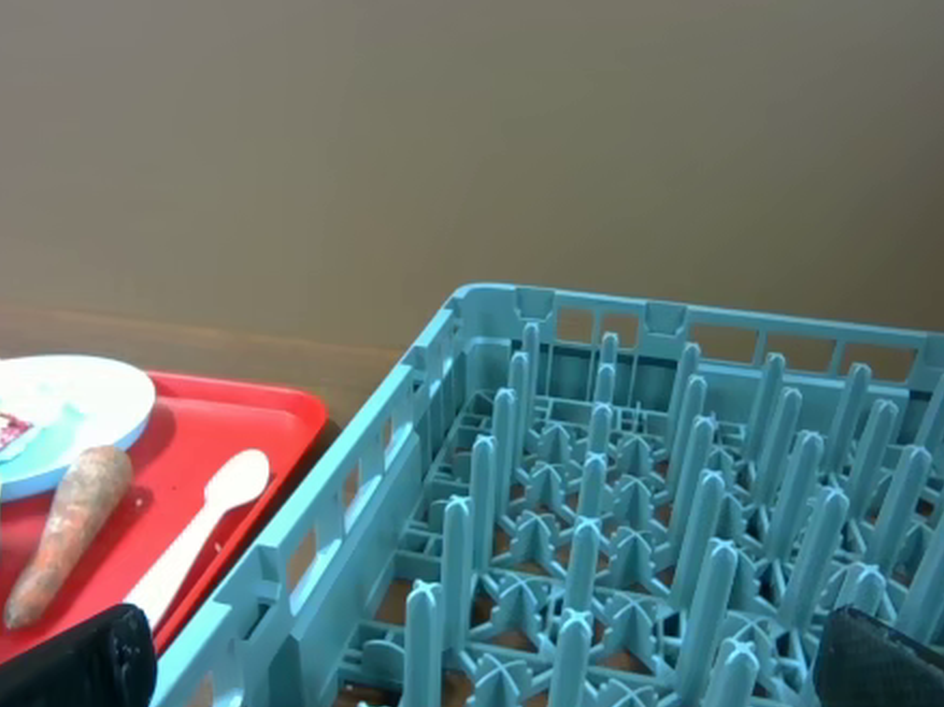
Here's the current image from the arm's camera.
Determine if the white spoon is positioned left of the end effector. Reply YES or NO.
YES
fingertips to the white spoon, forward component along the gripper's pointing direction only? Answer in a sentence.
Along the gripper's pointing direction, the white spoon lies ahead of the fingertips by 29 centimeters.
